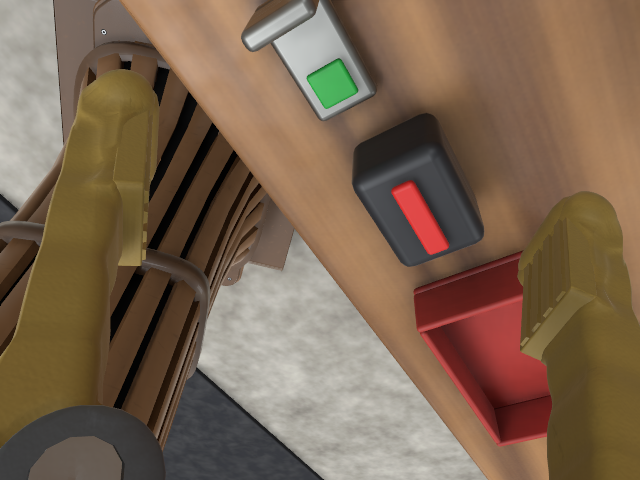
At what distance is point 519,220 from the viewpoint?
0.825 feet

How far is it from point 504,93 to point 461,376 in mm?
161

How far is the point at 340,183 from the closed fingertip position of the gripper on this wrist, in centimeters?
11.1

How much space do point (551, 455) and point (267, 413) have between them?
174.1 centimetres

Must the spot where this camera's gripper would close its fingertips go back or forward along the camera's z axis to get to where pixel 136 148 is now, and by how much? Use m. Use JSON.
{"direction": "back", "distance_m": 0.032}

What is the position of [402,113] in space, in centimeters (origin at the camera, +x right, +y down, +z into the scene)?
(3.5, -5.4, 22.1)

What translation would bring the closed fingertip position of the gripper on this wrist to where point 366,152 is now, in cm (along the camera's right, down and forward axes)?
(1.1, -2.1, 8.1)

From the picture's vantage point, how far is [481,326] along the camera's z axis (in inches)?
11.56

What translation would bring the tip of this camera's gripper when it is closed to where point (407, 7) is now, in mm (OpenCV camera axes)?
(24, -72, 59)

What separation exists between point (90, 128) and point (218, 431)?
6.059 feet

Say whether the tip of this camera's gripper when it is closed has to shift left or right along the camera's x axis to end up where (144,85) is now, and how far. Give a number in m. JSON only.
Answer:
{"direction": "left", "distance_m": 0.048}

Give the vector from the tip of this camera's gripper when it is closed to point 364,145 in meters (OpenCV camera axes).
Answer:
(0.010, -0.025, 0.087)

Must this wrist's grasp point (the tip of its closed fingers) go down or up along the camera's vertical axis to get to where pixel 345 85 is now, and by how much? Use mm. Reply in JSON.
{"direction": "up", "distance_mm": 45}

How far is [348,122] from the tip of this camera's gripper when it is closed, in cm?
9.7

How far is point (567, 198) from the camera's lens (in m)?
0.129

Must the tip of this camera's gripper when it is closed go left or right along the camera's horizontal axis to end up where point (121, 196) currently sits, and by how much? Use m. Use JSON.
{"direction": "left", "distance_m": 0.046}

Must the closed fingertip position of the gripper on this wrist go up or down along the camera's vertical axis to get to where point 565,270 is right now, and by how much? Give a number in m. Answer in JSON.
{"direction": "down", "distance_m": 0.022}

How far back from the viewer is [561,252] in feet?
0.379

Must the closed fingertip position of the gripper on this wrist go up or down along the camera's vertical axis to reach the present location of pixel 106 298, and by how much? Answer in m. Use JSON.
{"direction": "down", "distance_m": 0.025}

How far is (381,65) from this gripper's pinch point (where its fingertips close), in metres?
0.093
